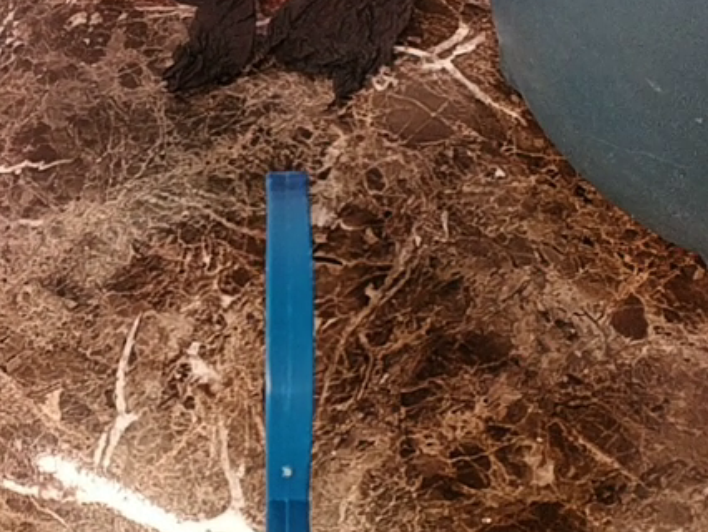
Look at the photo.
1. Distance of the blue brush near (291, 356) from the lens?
3.5 inches
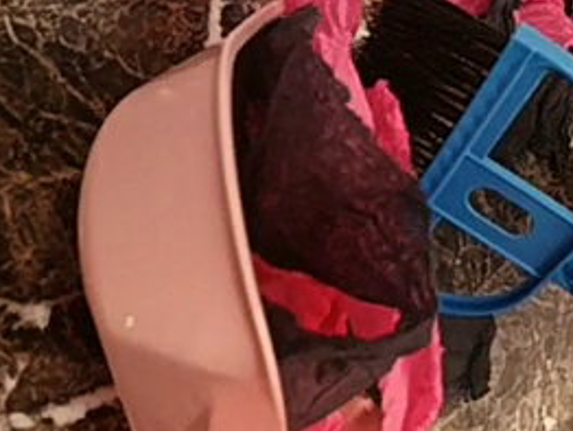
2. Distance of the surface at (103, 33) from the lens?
7.6 inches
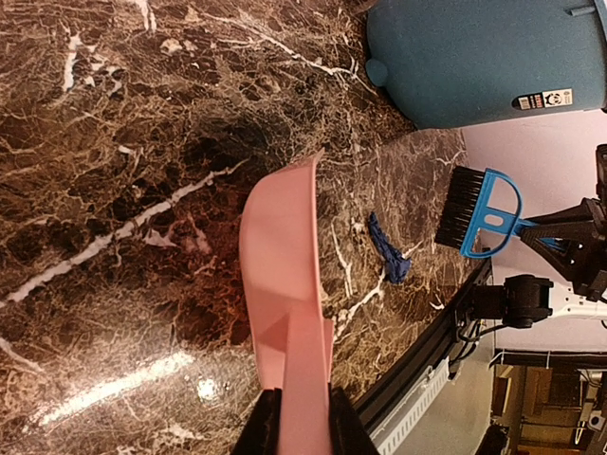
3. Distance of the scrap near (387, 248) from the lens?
12.7 inches
